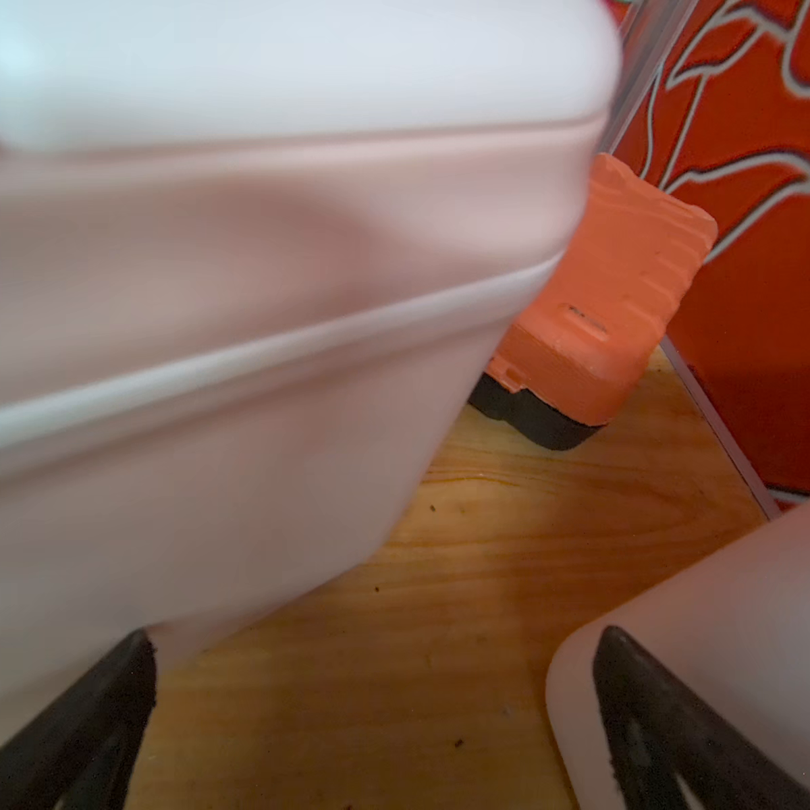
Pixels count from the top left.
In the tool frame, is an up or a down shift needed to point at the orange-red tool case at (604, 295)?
up

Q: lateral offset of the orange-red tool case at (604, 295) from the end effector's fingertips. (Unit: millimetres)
right: 100 mm

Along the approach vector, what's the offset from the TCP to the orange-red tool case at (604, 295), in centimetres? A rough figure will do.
14 cm

